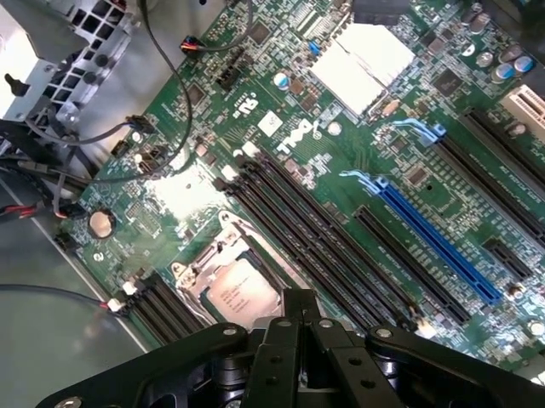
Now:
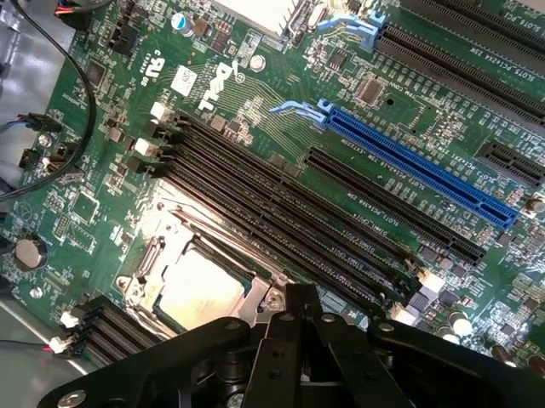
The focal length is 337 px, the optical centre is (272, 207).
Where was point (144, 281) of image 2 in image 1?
[197, 272]
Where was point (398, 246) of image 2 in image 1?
[407, 295]
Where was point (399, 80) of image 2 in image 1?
[441, 173]
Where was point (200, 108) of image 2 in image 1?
[278, 149]
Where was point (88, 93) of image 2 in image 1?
[190, 113]
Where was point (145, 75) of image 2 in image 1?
[238, 109]
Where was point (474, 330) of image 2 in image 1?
hidden
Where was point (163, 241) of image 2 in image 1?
[220, 245]
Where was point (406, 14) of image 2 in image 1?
[460, 126]
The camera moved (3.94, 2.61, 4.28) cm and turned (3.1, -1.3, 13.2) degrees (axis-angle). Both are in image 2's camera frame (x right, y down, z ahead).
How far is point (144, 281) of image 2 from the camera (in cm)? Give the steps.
Match in image 1: (197, 272)
Lens distortion: small
Without the rotation = (197, 272) rotated by (-3.1, 1.3, -13.2) degrees = (223, 305)
Parallax in x = 223 − 144 = 79 px
Pixels from centre = 223 − 272 = -49 px
Depth = (focal length × move right − pixels from centre × move ahead) ÷ parallax = (337 × 3.94 − (-49) × 4.28) ÷ 79 = (1327.78 − (-209.72)) ÷ 79 = 1537.5 ÷ 79 = 19.5 cm
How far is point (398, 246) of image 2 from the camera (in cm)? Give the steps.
Match in image 1: (407, 295)
Lens distortion: small
Without the rotation = (407, 295) rotated by (-3.1, 1.3, -13.2) degrees = (437, 281)
Parallax in x = 437 − 398 = 39 px
Pixels from centre = 437 − 272 = 165 px
Depth = (focal length × move right − pixels from centre × move ahead) ÷ parallax = (337 × 3.94 − 165 × 4.28) ÷ 39 = (1327.78 − 706.2) ÷ 39 = 621.58 ÷ 39 = 15.9 cm
